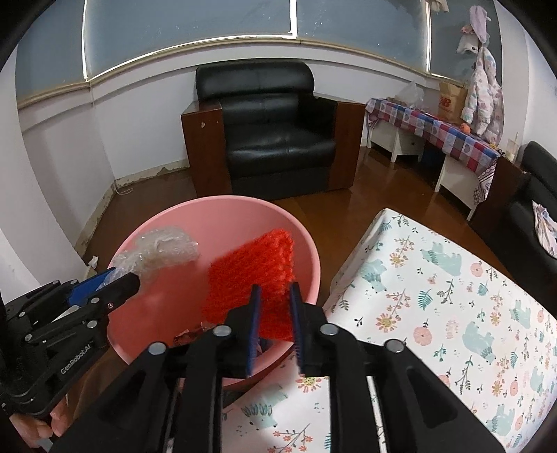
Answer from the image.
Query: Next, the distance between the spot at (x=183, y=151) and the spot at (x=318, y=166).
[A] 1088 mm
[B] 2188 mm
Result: A
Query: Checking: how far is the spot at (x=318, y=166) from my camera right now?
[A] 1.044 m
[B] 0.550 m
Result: A
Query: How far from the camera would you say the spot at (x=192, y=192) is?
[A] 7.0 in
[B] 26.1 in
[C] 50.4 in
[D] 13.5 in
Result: C
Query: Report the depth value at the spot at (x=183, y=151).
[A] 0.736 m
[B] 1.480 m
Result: B
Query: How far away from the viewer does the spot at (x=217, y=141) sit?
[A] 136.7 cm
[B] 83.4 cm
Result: B
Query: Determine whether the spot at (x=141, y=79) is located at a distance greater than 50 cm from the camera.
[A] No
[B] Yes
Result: B
